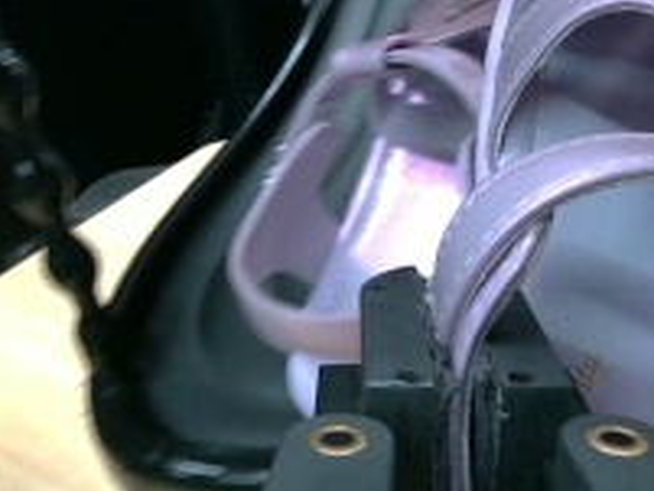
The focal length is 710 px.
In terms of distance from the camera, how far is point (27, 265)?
1.669ft

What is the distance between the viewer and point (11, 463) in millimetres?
351

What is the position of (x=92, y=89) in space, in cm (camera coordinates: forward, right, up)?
(147.9, -47.0, 31.4)

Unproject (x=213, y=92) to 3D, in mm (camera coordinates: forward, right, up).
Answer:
(1716, -265, 360)

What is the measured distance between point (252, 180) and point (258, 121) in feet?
0.078

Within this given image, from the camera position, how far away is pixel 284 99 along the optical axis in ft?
0.927

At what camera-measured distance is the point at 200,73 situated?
168.3 cm

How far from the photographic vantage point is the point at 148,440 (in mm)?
213

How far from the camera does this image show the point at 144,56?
1553 mm

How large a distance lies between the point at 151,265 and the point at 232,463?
3.22 inches

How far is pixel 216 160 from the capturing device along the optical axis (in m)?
0.272

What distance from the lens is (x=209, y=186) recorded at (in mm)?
267

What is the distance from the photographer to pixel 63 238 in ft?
0.686

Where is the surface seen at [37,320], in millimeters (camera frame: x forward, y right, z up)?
(452, -180, -47)
